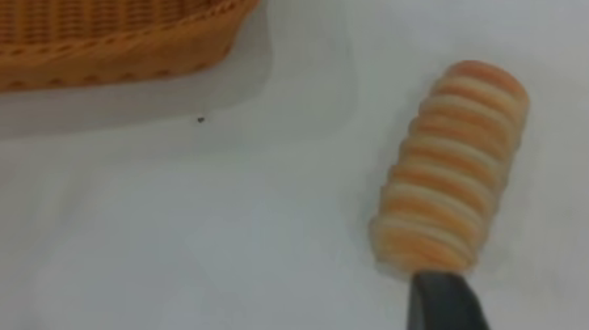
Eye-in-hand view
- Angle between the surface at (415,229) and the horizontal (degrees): 18
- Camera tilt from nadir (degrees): 28
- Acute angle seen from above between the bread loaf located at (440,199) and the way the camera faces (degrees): 22
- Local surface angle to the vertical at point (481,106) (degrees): 86
